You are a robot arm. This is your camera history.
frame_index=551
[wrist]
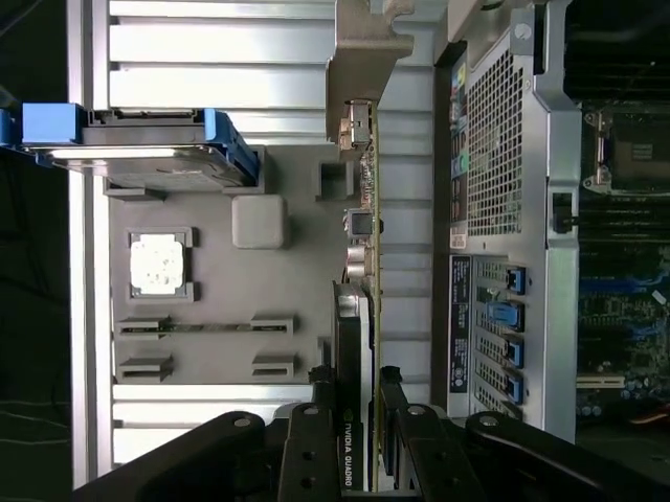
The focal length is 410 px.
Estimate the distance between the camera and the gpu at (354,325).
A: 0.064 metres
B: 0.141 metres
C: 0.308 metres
B
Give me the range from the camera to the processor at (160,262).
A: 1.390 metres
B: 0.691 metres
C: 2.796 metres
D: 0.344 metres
D
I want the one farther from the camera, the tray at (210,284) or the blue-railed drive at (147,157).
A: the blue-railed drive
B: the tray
B
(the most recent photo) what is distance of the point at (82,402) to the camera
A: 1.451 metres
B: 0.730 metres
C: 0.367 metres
C
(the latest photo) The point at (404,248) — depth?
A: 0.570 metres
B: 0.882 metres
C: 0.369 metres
C
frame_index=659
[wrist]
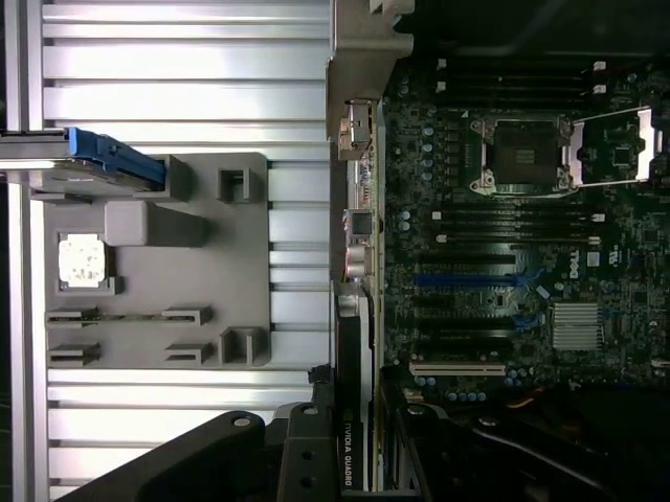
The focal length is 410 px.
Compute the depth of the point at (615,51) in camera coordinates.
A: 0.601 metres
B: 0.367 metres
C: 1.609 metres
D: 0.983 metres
B
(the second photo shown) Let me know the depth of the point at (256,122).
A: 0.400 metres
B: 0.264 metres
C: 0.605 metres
A
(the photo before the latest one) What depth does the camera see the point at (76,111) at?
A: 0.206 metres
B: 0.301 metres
A
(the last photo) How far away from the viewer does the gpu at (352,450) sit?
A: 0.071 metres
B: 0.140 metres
B
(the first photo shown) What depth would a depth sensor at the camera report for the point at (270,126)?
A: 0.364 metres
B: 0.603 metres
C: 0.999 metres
A
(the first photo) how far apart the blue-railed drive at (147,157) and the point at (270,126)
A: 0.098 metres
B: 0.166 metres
B
